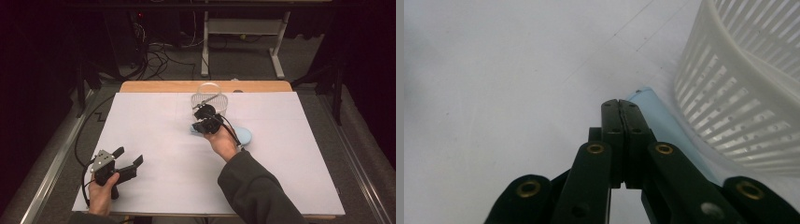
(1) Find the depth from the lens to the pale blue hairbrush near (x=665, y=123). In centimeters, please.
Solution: 13.1
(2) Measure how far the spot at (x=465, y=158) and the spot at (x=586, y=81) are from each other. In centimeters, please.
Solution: 12.7
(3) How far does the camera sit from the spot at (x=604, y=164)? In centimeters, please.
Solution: 6.4
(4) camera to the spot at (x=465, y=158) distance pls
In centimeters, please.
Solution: 17.6
